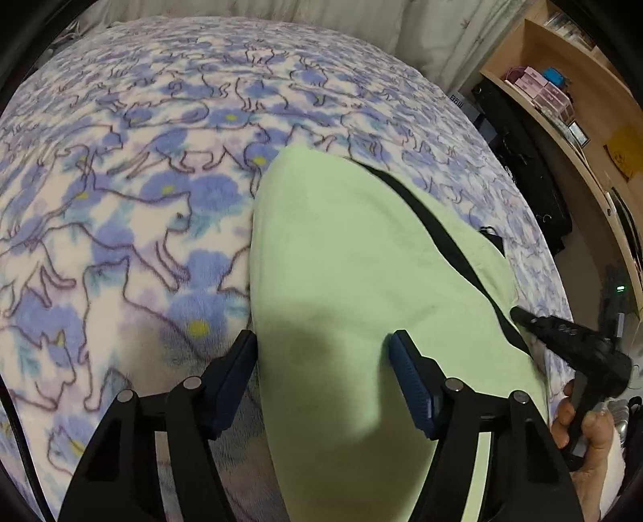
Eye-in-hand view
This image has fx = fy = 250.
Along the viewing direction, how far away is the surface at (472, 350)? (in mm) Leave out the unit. 134
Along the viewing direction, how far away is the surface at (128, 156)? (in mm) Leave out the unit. 156
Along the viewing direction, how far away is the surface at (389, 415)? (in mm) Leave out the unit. 92
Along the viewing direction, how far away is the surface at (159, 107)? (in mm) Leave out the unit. 189
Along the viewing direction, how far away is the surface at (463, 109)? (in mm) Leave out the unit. 857
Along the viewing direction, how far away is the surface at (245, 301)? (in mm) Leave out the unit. 146
